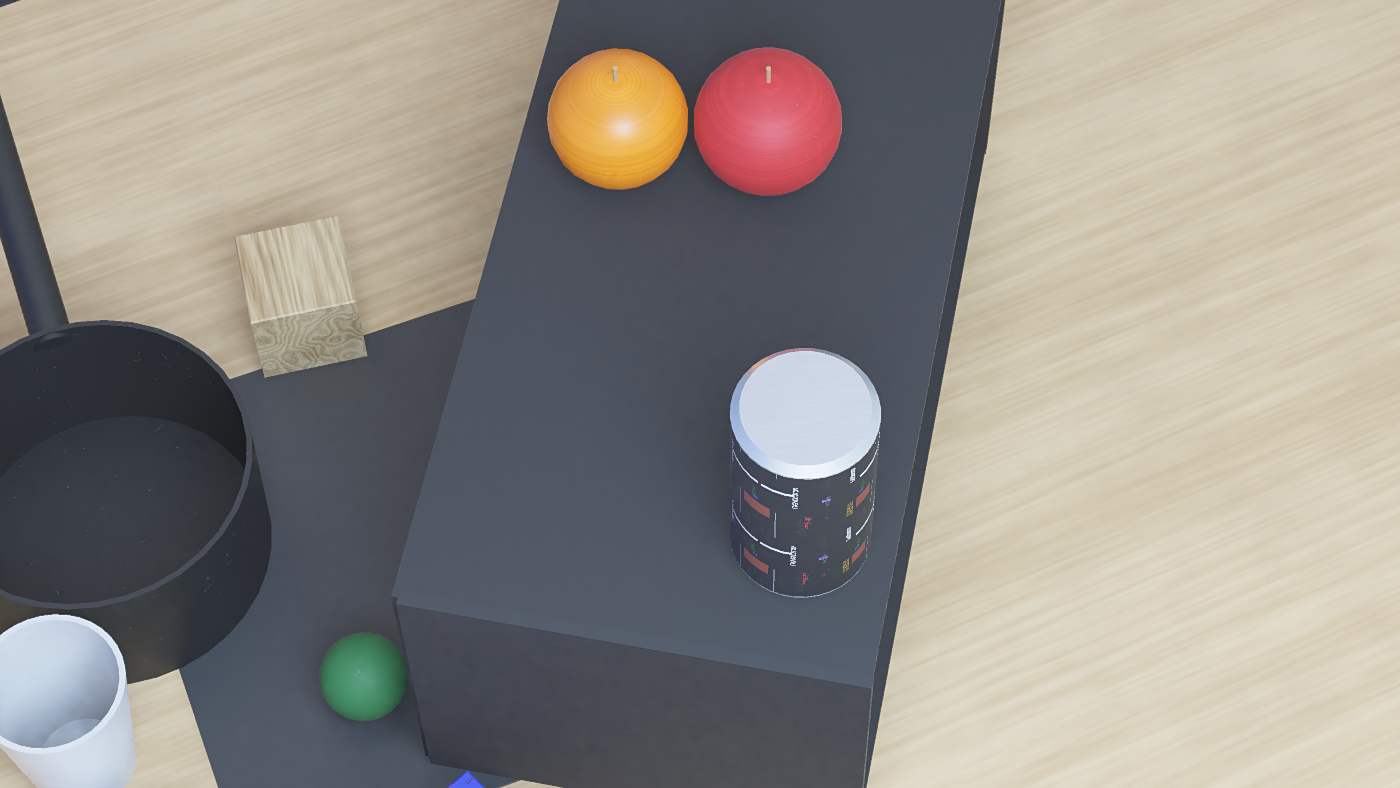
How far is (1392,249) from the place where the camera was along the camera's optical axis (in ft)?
5.651

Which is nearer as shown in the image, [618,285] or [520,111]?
[618,285]

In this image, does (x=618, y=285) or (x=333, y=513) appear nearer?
(x=618, y=285)

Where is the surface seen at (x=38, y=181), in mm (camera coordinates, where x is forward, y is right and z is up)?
(1756, -384, 123)

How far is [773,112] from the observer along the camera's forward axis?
1.468 meters

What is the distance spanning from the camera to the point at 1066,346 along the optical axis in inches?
66.60

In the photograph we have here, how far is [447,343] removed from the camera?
1694 millimetres

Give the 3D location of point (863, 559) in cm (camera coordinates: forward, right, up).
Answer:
(140.6, 7.6, -7.7)

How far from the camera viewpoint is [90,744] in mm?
1477

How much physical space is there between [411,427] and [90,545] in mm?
185

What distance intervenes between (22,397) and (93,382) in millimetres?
39

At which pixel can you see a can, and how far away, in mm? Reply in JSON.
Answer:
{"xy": [803, 471], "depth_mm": 1303}

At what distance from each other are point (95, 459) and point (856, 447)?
528mm

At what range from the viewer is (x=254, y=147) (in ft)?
5.796

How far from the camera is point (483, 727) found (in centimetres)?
151.0

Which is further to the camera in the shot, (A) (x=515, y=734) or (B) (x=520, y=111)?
(B) (x=520, y=111)

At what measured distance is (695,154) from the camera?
153.5 centimetres

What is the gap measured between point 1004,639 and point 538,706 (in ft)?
0.891

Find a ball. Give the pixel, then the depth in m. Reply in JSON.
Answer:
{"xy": [363, 676], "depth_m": 1.542}
